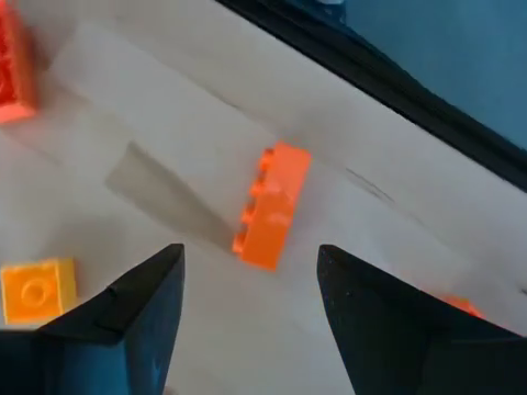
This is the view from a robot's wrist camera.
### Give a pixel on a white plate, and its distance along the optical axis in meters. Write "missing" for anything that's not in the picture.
missing

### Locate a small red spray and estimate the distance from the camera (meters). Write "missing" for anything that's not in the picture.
missing

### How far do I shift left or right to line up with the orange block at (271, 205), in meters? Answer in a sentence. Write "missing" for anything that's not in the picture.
The off-center distance of the orange block at (271, 205) from the gripper centerline is 0.014 metres right.

